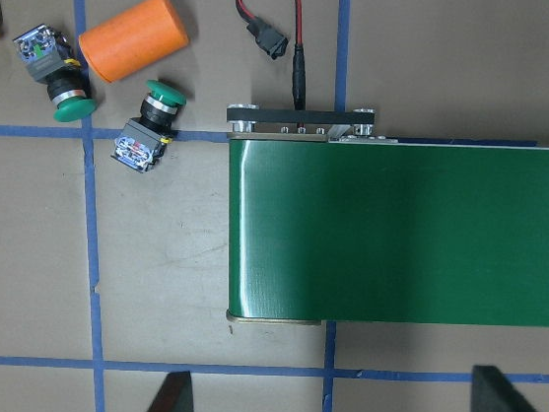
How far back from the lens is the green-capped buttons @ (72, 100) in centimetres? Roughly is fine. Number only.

41

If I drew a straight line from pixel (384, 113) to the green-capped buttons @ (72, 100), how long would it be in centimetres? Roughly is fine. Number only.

28

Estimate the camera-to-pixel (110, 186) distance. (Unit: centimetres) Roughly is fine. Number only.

45

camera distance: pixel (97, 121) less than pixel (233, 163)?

No.

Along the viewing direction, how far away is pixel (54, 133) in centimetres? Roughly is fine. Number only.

45

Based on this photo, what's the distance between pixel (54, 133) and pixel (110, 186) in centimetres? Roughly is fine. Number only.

7

